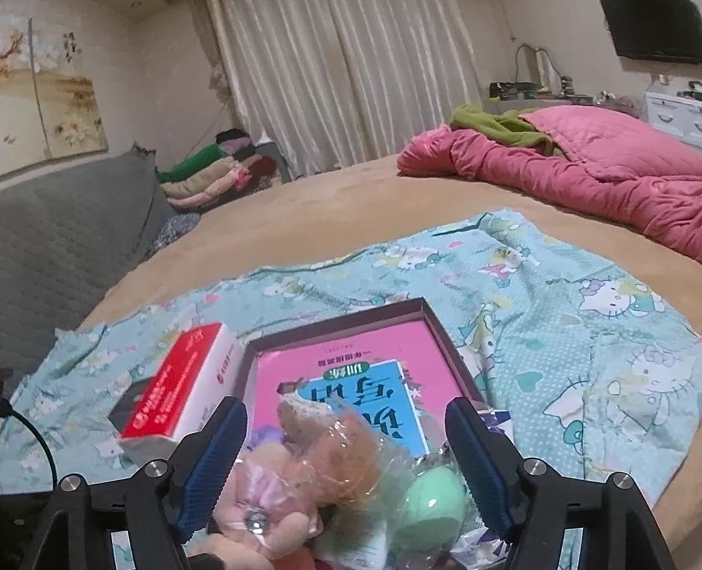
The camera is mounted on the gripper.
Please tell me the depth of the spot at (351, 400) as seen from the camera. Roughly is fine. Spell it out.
twelve inches

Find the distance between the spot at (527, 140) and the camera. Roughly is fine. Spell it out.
thirty-two inches

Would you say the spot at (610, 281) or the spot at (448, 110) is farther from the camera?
the spot at (448, 110)

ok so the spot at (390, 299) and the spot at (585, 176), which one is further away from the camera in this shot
the spot at (585, 176)

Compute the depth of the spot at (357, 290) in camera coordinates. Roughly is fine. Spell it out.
twenty inches

